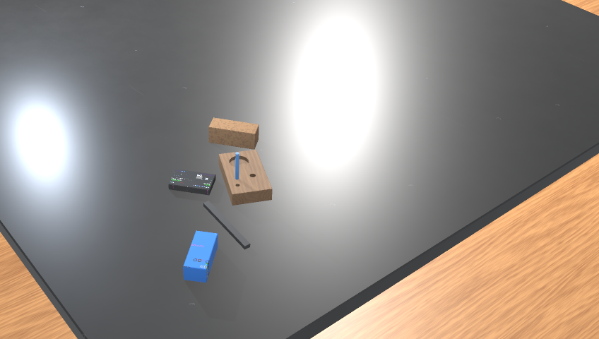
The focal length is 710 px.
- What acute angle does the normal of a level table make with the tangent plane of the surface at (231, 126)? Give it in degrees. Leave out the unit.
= 90
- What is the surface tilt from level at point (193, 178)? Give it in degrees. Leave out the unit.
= 0
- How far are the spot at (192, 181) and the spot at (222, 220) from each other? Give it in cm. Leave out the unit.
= 9.5
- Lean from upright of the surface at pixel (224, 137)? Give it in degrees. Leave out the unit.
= 0
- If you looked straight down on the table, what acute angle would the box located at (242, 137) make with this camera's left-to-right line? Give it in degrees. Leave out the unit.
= 10
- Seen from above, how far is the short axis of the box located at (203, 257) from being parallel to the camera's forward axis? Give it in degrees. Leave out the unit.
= 83
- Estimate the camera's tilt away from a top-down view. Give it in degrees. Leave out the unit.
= 52
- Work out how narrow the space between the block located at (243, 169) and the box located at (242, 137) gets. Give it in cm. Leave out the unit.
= 2.7
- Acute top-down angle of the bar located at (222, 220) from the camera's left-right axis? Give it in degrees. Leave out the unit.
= 53
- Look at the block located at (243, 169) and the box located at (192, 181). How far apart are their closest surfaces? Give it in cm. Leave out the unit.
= 1.2
